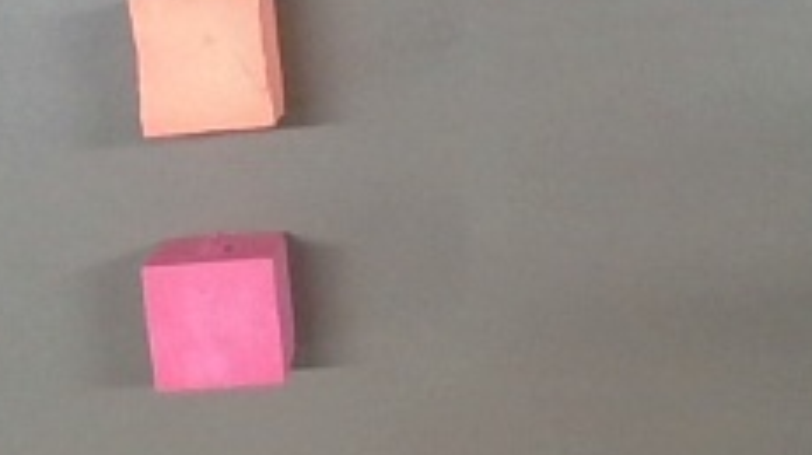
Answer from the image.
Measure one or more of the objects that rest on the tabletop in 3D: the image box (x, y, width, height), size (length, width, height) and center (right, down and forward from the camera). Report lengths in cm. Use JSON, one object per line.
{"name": "pink cube", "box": [144, 231, 150, 161], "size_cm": [6.3, 6.3, 5.8], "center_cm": [-8.5, 3.6, 64.1]}

